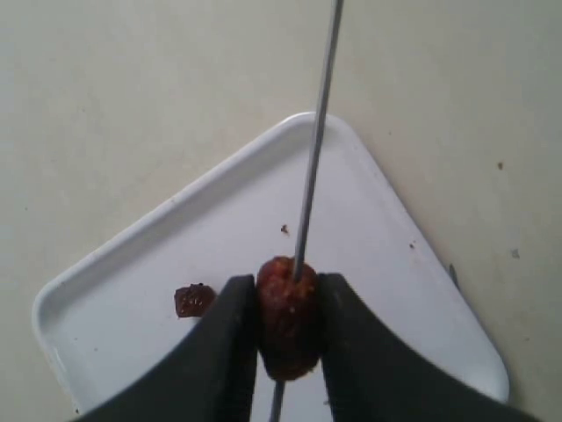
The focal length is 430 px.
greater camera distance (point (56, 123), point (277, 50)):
Point (56, 123).
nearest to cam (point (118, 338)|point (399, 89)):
Point (399, 89).
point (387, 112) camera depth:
0.239 metres.
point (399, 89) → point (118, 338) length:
0.242 metres.
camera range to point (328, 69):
0.245 metres.
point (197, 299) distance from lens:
0.257 metres.
